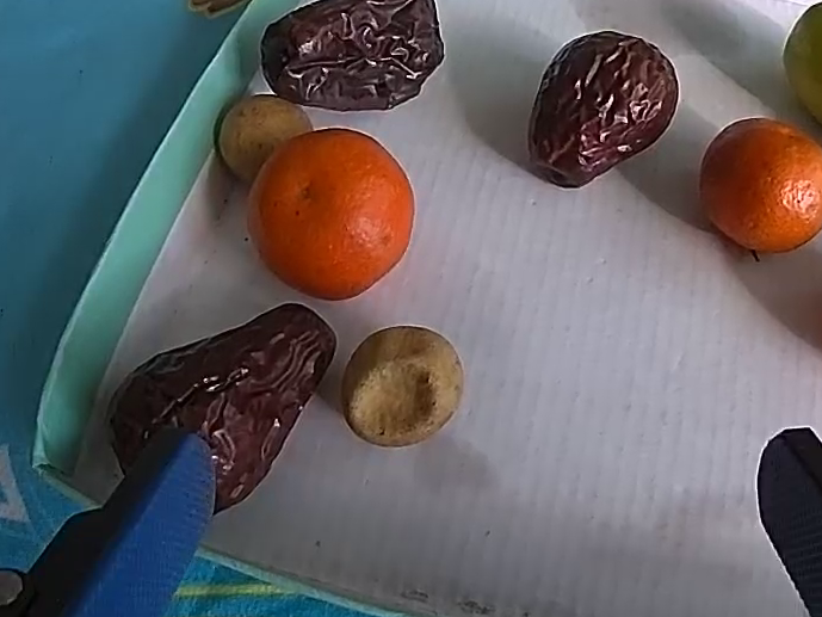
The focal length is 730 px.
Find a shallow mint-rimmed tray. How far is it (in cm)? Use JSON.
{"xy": [580, 511], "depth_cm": 14.9}
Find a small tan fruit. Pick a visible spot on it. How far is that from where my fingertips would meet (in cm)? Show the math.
Where the fingertips would meet: at (487, 437), depth ≈ 12.9 cm
Small tan fruit: at (401, 376), depth ≈ 14.5 cm
Ahead = object depth − fingertip depth = 14.5 − 12.9 = 1.6 cm
Right of the fingertips ≈ -1.7 cm
Down from the fingertips ≈ -0.8 cm
Distance = √(ahead² + right² + down²) = √(1.6² + (-1.7)² + (-0.8)²) = 2.5 cm
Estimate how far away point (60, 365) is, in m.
0.134
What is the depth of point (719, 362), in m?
0.168
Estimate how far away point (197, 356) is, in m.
0.143
